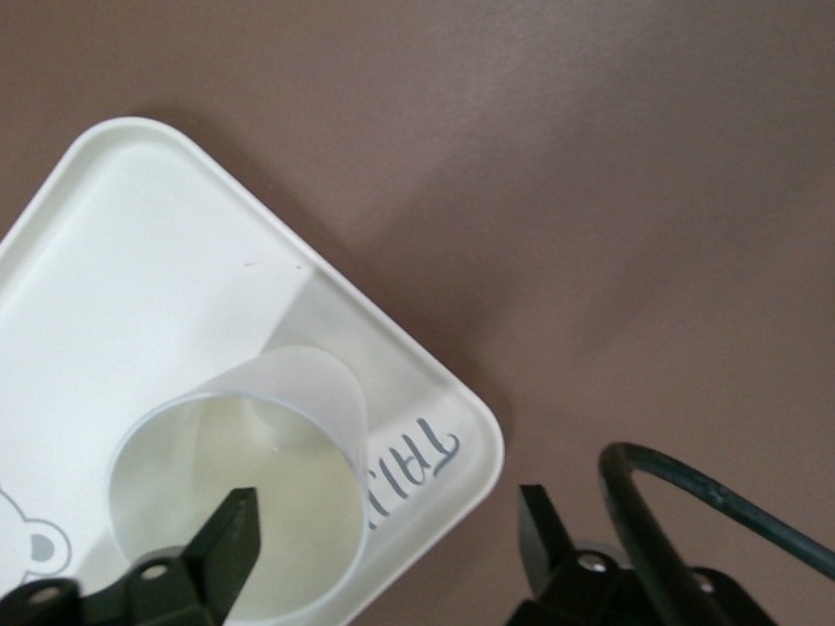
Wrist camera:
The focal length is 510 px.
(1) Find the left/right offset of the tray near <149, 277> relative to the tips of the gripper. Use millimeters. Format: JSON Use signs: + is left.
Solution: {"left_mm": 104}
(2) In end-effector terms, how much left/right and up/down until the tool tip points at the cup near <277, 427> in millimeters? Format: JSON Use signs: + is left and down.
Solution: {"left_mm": 53, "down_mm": -2}
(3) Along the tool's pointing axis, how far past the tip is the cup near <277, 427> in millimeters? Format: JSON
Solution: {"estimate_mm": 65}
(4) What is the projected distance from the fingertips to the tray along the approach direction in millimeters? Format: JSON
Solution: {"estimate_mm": 59}
